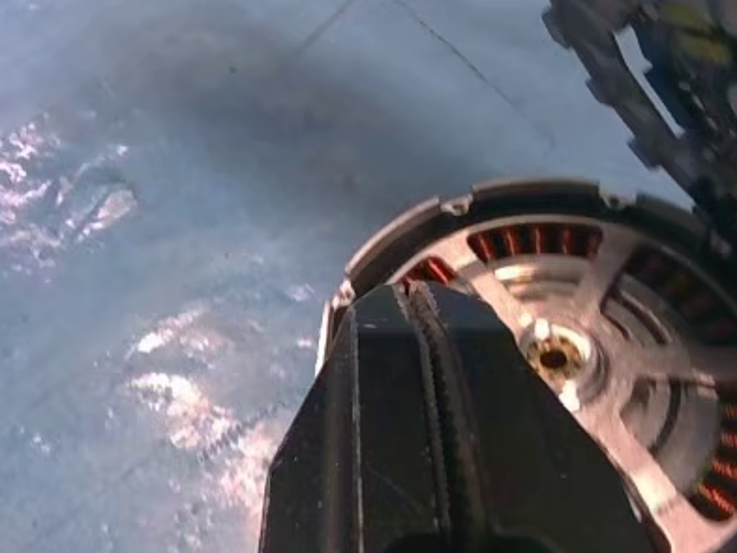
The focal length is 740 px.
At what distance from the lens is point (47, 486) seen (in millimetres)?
172

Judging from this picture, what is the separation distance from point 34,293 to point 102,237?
0.025 m

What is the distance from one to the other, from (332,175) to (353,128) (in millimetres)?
21

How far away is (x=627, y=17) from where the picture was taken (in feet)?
0.367

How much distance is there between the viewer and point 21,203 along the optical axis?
23.0 cm

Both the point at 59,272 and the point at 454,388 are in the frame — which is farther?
the point at 59,272

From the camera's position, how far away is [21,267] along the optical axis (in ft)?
0.699

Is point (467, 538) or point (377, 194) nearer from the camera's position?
point (467, 538)

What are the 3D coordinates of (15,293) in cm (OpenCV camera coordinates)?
(-10.2, 0.5, 20.8)

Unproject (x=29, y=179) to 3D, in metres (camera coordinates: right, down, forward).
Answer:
(-0.112, -0.032, 0.236)

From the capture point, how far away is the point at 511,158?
222 mm

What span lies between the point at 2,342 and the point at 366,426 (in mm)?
163

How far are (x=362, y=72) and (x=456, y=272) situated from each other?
11.4 cm

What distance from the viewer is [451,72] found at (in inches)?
9.73

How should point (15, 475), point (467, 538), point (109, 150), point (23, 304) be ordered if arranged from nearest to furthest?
point (467, 538) < point (15, 475) < point (23, 304) < point (109, 150)

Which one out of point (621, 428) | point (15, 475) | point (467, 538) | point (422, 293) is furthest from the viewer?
point (15, 475)

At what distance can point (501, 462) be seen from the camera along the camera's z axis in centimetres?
6.7

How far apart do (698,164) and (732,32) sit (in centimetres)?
3.8

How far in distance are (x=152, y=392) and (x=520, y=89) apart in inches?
5.81

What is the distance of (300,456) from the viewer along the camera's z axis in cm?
7.2

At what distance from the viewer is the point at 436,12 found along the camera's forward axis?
10.55 inches

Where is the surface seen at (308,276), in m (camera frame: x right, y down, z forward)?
(-0.016, 0.000, 0.202)
